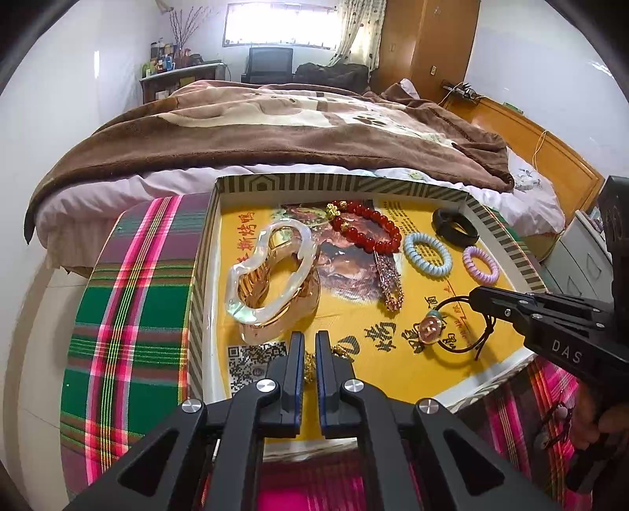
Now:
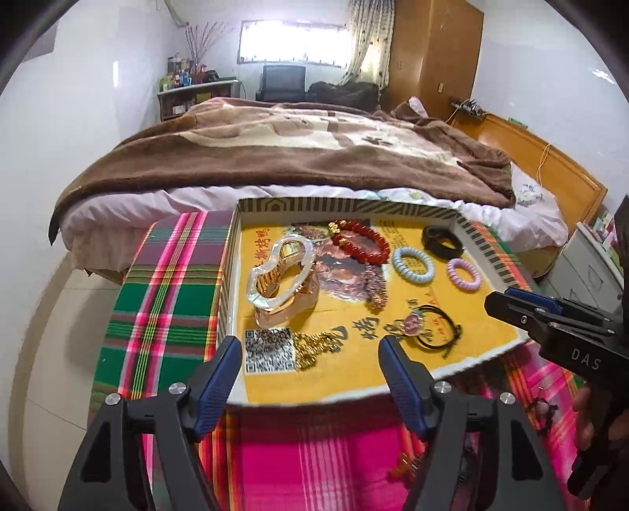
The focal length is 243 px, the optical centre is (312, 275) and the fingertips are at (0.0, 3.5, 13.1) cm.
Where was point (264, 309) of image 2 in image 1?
[250, 323]
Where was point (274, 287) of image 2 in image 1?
[263, 287]
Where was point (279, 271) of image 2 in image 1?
[268, 266]
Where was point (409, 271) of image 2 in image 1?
[425, 262]
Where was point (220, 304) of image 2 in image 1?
[192, 315]
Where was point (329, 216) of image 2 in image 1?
[326, 196]
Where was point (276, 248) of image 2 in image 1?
[264, 236]
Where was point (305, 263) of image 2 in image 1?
[303, 257]
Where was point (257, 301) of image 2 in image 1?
[239, 313]
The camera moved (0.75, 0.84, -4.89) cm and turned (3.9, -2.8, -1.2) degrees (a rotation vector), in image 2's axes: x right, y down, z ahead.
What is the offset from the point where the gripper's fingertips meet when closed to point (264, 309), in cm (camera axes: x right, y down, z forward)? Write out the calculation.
Same point in image 1: (250, 323)
Lens distortion: small
Without the rotation = (250, 323) rotated by (-3.9, 2.8, 1.2) degrees = (260, 339)
Shift in y = 339 - 309 = 30 px
Pixels from centre = 339 - 275 = 64 px
Depth = (focal length * move down - pixels from centre * move ahead) / shift = (243 * 0.84 - 64 * (-4.89)) / 30 = (204.12 - (-312.96)) / 30 = 517.08 / 30 = 17.2 cm
Right of the camera = (x - centre x) * depth / focal length = (264 - 312) * 17.2 / 243 = -3.4 cm
Down from the camera = (y - centre y) * depth / focal length = (309 - 275) * 17.2 / 243 = 2.4 cm
From the fingertips = (right, down, depth) - fingertips = (-3.4, 2.4, 17.2) - (0.0, 3.5, 13.1) = (-3.4, -1.1, 4.1) cm
Between the fingers? no
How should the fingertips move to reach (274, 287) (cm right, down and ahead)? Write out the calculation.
Same point in image 1: (263, 287)
Lens distortion: small
Without the rotation = (263, 287) rotated by (-3.9, 2.8, 1.2) degrees = (275, 303)
Shift in y = 303 - 287 = 16 px
Pixels from centre = 303 - 275 = 28 px
Depth = (focal length * move down - pixels from centre * move ahead) / shift = (243 * 0.84 - 28 * (-4.89)) / 16 = (204.12 - (-136.92)) / 16 = 341.04 / 16 = 21.3 cm
Right of the camera = (x - centre x) * depth / focal length = (274 - 312) * 21.3 / 243 = -3.3 cm
Down from the camera = (y - centre y) * depth / focal length = (287 - 275) * 21.3 / 243 = 1.1 cm
From the fingertips = (right, down, depth) - fingertips = (-3.3, 1.1, 21.3) - (0.0, 3.5, 13.1) = (-3.3, -2.4, 8.2) cm
Between the fingers? no
